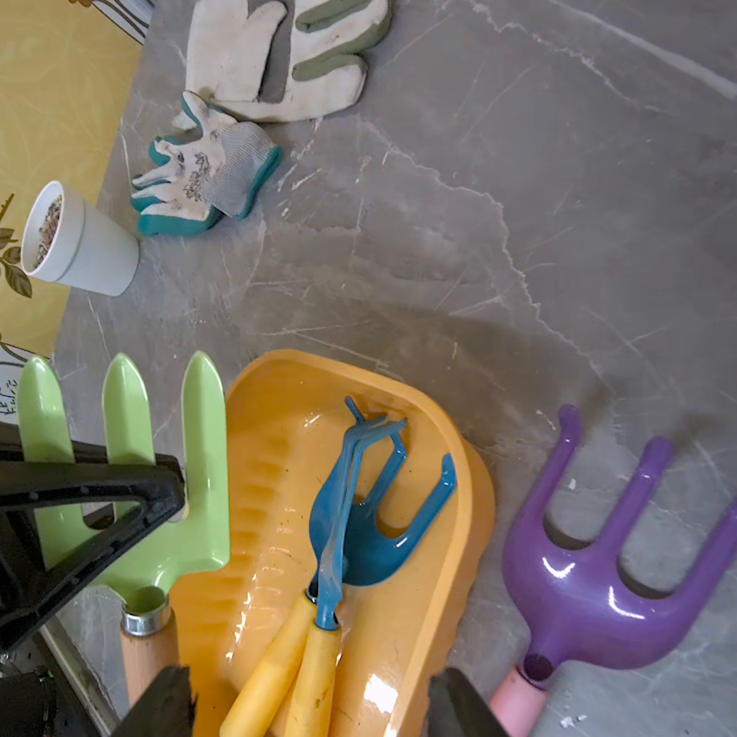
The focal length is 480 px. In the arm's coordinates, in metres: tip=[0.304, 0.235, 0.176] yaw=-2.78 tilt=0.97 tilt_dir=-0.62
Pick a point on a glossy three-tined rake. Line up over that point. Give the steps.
Glossy three-tined rake: pixel (203, 471)
Spot straight below the gripper: (531, 628)
Offset right in the image ≈ -0.084 m
Offset up in the image ≈ 0.057 m
Image right, in the arm's axes = (cos(yaw), sin(yaw)) = (cos(-2.78), sin(-2.78)) = (-0.935, -0.354)
Image up, in the arm's axes = (-sin(yaw), cos(yaw)) = (0.354, -0.935)
Move = offset right * image right + offset up * image up = -0.084 * (-0.935, -0.354) + 0.057 * (0.354, -0.935) = (0.099, -0.024) m
New position = tip + move = (0.304, 0.235) + (0.099, -0.024) = (0.403, 0.211) m
Length of the move = sqrt(0.099^2 + (-0.024)^2) = 0.102 m
Lined up to begin with (within 0.02 m)? 0.102 >= 0.02, so no
